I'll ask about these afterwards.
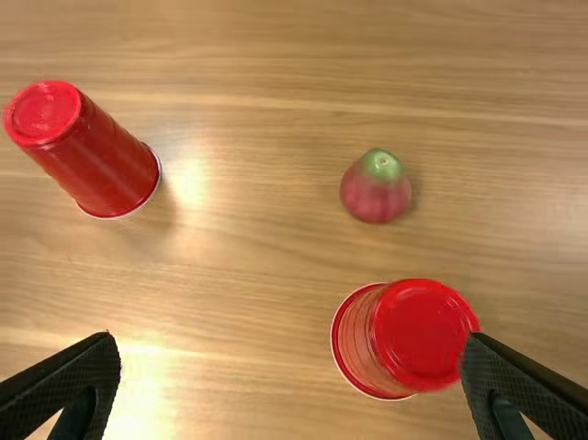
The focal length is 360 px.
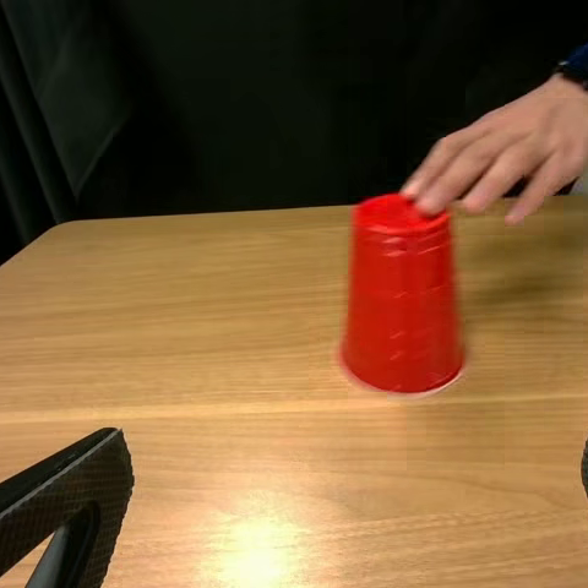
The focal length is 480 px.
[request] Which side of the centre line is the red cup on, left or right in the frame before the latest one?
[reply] Left.
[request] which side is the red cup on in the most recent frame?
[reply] Right.
